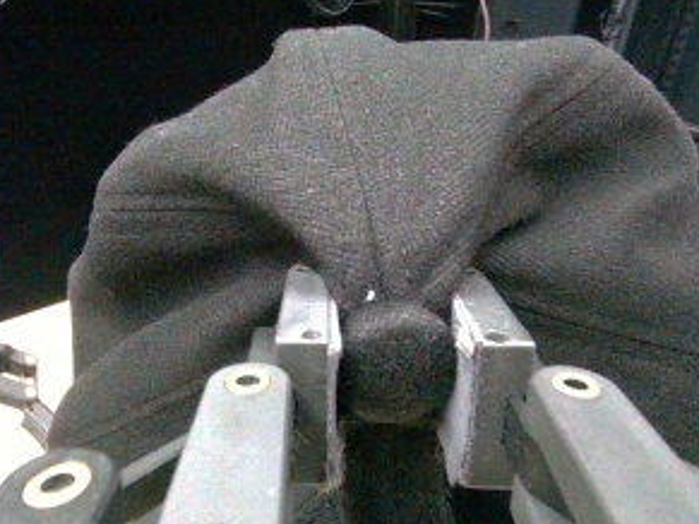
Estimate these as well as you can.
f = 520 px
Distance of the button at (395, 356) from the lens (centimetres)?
8.0 centimetres.
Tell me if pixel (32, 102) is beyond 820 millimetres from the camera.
Yes.
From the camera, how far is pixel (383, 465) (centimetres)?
9.3 centimetres.
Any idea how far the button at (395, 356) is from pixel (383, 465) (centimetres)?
2.5 centimetres.
